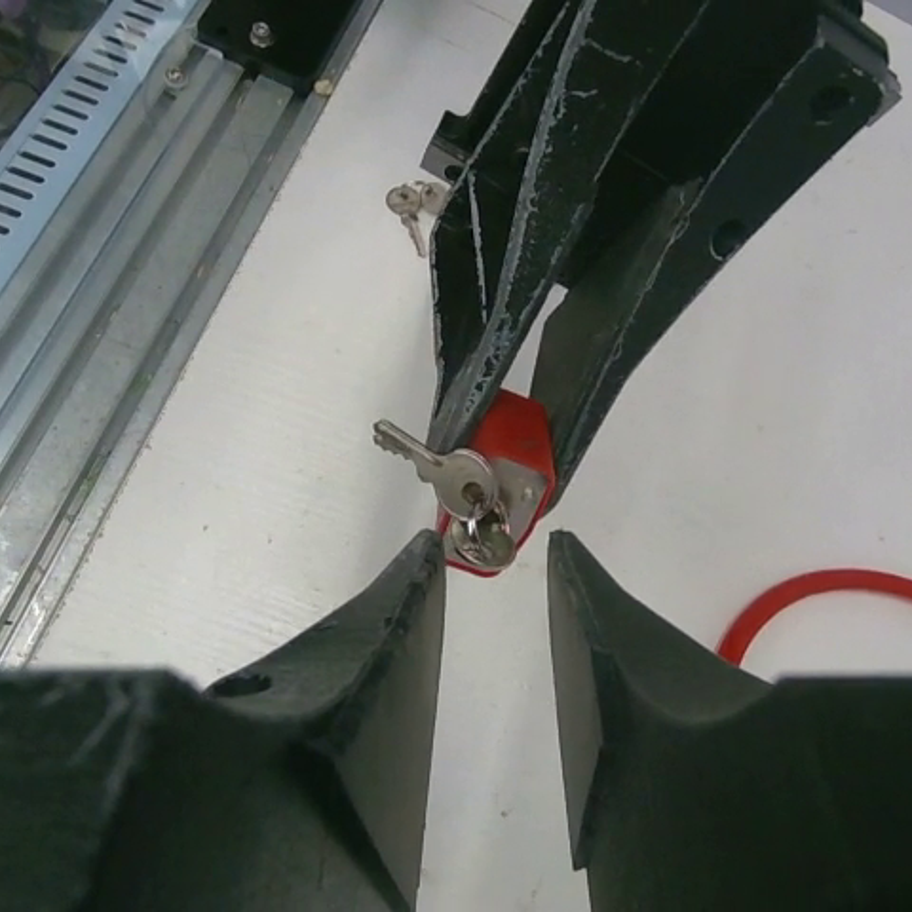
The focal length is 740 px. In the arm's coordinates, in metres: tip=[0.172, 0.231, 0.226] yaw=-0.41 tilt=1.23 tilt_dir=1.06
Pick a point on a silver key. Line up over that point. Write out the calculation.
Silver key: pixel (460, 475)
Spot straight below the gripper: (487, 556)
Error right in the image ~ -0.008 m
Error up in the image ~ 0.015 m
Image right, in the arm's axes = (cos(yaw), sin(yaw)) = (cos(-0.41), sin(-0.41)) = (0.917, -0.399)
Image up, in the arm's axes = (-sin(yaw), cos(yaw)) = (0.399, 0.917)
Move = error right * image right + error up * image up = -0.008 * (0.917, -0.399) + 0.015 * (0.399, 0.917) = (-0.001, 0.017) m
Target = tip + move = (0.172, 0.231) + (-0.001, 0.017) = (0.171, 0.248) m
Distance to move = sqrt((-0.001)**2 + 0.017**2) = 0.017 m
Lined up to begin with (within 0.02 m)? 0.017 < 0.02, so yes
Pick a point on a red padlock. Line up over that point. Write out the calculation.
Red padlock: pixel (512, 437)
Spot straight below the gripper: (487, 556)
Error right in the image ~ 0.004 m
Error up in the image ~ 0.026 m
Image right, in the arm's axes = (cos(yaw), sin(yaw)) = (cos(-0.41), sin(-0.41)) = (0.917, -0.399)
Image up, in the arm's axes = (-sin(yaw), cos(yaw)) = (0.399, 0.917)
Move = error right * image right + error up * image up = 0.004 * (0.917, -0.399) + 0.026 * (0.399, 0.917) = (0.014, 0.022) m
Target = tip + move = (0.172, 0.231) + (0.014, 0.022) = (0.186, 0.253) m
Distance to move = sqrt(0.014**2 + 0.022**2) = 0.026 m
Lined up to begin with (within 0.02 m)? 0.026 >= 0.02, so no
